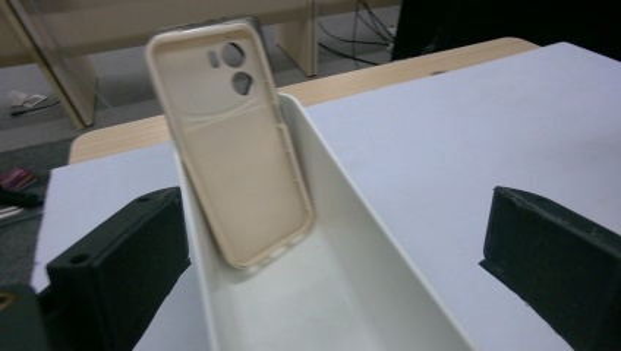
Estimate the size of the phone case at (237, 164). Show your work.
Actual size ≈ 17.4 cm
Edge pixels: (197, 28), (266, 260)
Size in the image = sqrt((266 - 197)^2 + (260 - 28)^2) = 242 px
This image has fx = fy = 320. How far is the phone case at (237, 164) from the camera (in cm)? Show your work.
Depth = focal length * actual size / size in the image = 320 * 17.4 / 242 = 23.0 cm
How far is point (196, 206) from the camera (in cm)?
21.5
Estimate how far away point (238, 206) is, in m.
0.240
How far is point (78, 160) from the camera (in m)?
0.370
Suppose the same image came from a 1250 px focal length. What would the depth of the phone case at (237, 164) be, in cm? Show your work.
Depth = focal length * actual size / size in the image = 1250 * 17.4 / 242 = 89.9 cm
